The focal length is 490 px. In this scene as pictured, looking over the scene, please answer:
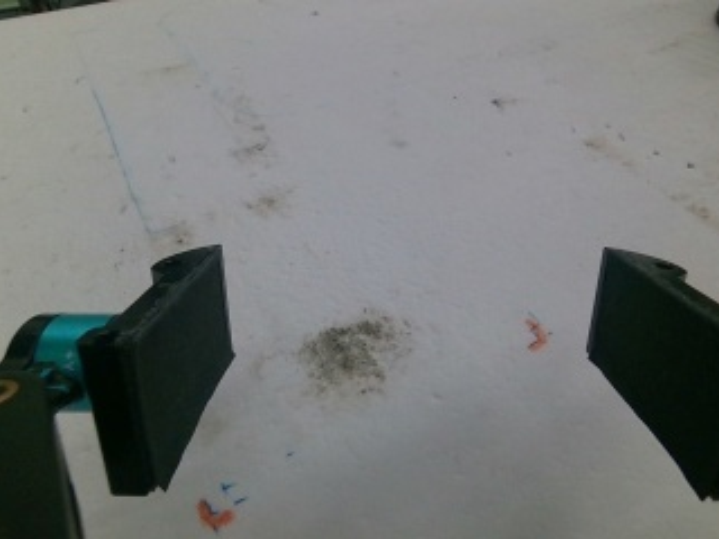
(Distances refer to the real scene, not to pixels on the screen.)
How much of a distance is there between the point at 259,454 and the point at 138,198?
0.118 meters

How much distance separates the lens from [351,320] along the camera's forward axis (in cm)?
14.6

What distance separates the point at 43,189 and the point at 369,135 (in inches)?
5.30

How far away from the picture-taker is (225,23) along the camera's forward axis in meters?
0.312

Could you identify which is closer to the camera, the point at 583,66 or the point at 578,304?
the point at 578,304

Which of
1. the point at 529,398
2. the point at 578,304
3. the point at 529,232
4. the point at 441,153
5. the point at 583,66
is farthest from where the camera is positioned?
the point at 583,66

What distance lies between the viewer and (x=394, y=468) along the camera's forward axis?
115 millimetres

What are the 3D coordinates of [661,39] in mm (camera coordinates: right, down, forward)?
(182, -139, 288)

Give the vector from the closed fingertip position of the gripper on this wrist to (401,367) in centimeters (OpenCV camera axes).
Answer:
(0.0, 2.1, 2.3)

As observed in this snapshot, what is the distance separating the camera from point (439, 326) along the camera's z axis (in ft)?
0.473

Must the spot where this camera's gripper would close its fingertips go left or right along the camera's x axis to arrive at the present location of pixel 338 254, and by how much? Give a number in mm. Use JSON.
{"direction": "left", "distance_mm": 19}

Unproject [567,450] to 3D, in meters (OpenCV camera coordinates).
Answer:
(0.051, 0.044, 0.118)

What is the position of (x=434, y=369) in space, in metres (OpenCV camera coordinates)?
(0.021, 0.028, 0.134)

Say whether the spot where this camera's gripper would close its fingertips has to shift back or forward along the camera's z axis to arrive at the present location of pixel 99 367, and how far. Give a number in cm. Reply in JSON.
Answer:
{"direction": "back", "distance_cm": 4.6}

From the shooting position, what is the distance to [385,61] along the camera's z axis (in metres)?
0.270

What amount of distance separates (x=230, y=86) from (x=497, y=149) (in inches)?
5.53

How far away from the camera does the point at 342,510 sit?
10.9cm

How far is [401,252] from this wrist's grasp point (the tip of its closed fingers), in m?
0.055

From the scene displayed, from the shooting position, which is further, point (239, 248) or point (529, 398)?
point (239, 248)

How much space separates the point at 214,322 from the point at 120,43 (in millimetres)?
269

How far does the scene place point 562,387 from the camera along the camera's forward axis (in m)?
0.130

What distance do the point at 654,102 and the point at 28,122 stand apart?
302mm

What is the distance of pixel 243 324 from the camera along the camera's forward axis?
0.146 metres

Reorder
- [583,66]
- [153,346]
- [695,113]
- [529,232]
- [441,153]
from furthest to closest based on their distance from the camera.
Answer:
[583,66], [695,113], [441,153], [529,232], [153,346]

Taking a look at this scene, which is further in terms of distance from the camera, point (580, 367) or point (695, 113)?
point (695, 113)

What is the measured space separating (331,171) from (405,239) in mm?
49

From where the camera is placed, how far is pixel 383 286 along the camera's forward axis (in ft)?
0.511
